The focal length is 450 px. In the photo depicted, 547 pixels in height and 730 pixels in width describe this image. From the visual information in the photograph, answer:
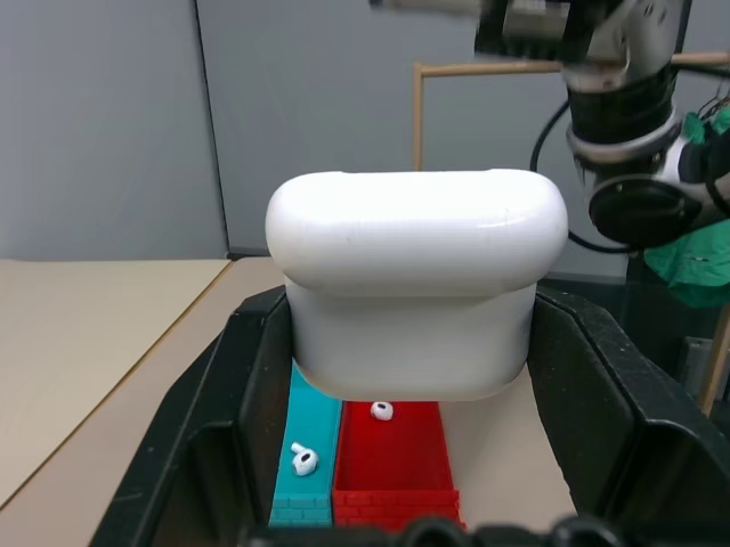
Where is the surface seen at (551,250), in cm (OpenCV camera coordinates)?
(3.0, -0.4, 7.2)

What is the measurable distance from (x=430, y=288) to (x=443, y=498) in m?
0.203

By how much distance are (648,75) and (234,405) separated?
30.5 centimetres

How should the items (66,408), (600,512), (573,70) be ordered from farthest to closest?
(66,408)
(573,70)
(600,512)

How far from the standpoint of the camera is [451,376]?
3.57 inches

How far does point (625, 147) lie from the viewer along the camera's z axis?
0.989 feet

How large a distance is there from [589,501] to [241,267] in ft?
2.252

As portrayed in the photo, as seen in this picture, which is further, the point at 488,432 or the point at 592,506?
the point at 488,432

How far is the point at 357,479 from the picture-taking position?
0.947ft

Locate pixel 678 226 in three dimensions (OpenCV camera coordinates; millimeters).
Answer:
(228, -36, 323)

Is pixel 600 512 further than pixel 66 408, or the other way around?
pixel 66 408

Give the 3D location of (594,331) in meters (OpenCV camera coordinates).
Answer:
(0.038, 0.009, 0.073)

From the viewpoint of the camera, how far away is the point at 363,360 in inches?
3.52

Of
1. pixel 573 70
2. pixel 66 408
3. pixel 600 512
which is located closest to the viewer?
pixel 600 512

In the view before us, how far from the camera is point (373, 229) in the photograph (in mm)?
73

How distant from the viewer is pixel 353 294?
0.259ft

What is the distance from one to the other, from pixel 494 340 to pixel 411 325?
1.6 cm

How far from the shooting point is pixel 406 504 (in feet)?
0.791

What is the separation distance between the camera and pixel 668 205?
313 mm

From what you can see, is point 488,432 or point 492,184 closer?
point 492,184

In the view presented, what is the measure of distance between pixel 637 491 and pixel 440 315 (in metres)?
0.040

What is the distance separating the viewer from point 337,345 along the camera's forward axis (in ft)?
0.291
